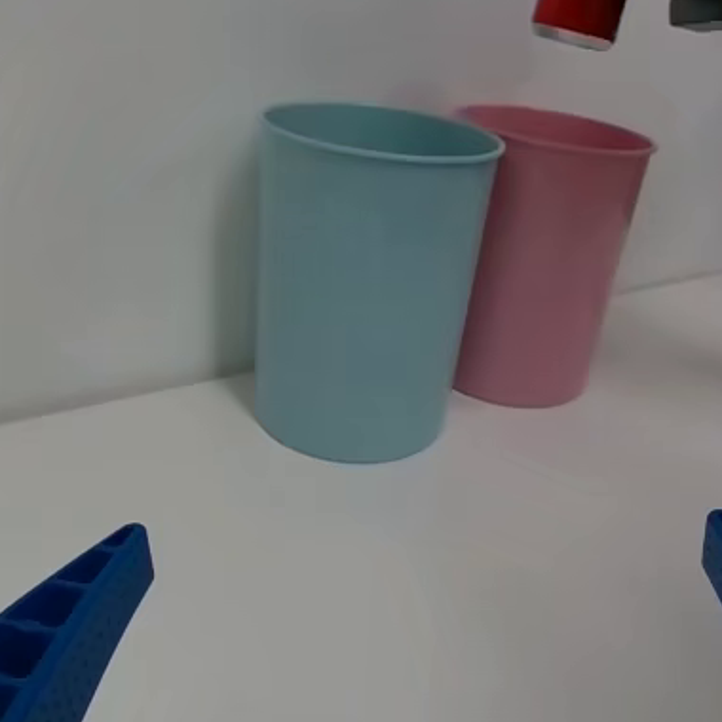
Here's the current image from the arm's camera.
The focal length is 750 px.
Question: How wide must the gripper open to fit around the light blue bin seen at (369, 251) in centimeters? Digits only.
Answer: 13.3

Question: Before I go further, how long is the light blue bin seen at (369, 251) in centimeters? Digits only.
Answer: 26.6

Question: Estimate the distance from the camera to the light blue bin seen at (369, 251). Answer in centimeters. Digits only.
Answer: 43.9

Question: Tell me how far it is between the pink bin seen at (561, 208) and the light blue bin seen at (369, 251). Answer in centimeters. Digits only.
Answer: 15.9

